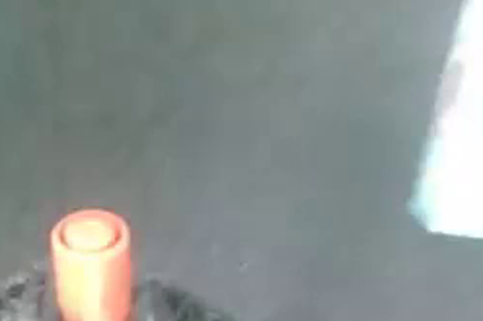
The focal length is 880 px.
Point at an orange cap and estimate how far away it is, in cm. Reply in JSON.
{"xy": [90, 242], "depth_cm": 12.7}
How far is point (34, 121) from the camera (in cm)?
19.3
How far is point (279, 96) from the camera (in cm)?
19.3
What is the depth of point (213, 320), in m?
0.121
